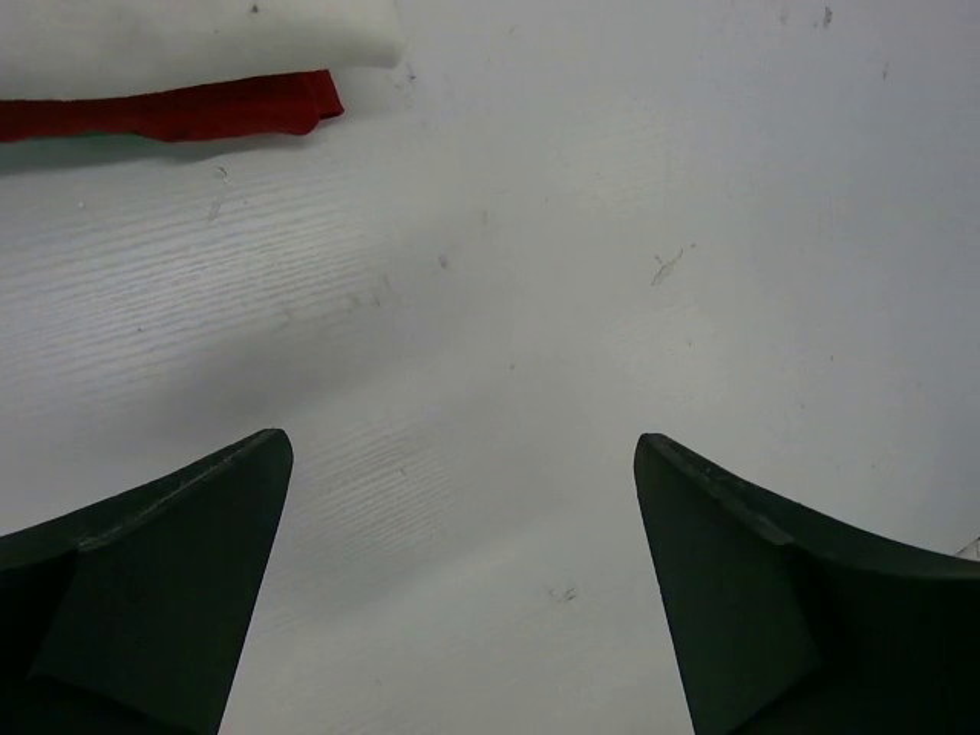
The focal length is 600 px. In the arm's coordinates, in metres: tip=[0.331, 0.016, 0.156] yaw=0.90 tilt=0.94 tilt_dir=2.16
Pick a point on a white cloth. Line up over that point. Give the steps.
White cloth: pixel (66, 49)
Going straight down, the gripper lands at: (356, 411)
Gap right in the picture ≈ -0.096 m
Gap up in the picture ≈ 0.106 m
Picture right, in the arm's axes = (cos(yaw), sin(yaw)) = (cos(0.90), sin(0.90)) = (0.622, 0.783)
Picture up, in the arm's axes = (-sin(yaw), cos(yaw)) = (-0.783, 0.622)
Move = gap right × picture right + gap up × picture up = -0.096 × (0.622, 0.783) + 0.106 × (-0.783, 0.622) = (-0.143, -0.009) m
Target = tip + move = (0.331, 0.016) + (-0.143, -0.009) = (0.188, 0.007) m
Length of the move = √((-0.143)² + (-0.009)²) = 0.143 m
Lined up before the move (within 0.02 m)? 0.143 ≥ 0.02, so no
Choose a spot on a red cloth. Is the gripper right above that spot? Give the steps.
Red cloth: pixel (287, 103)
Going straight down, the gripper lands at: (356, 411)
Gap right in the picture ≈ -0.035 m
Gap up in the picture ≈ 0.121 m
Picture right, in the arm's axes = (cos(yaw), sin(yaw)) = (cos(0.90), sin(0.90)) = (0.622, 0.783)
Picture up, in the arm's axes = (-sin(yaw), cos(yaw)) = (-0.783, 0.622)
Move = gap right × picture right + gap up × picture up = -0.035 × (0.622, 0.783) + 0.121 × (-0.783, 0.622) = (-0.117, 0.048) m
Target = tip + move = (0.331, 0.016) + (-0.117, 0.048) = (0.214, 0.064) m
Length of the move = √((-0.117)² + 0.048²) = 0.126 m
Lined up (within 0.02 m)? 0.126 ≥ 0.02, so no
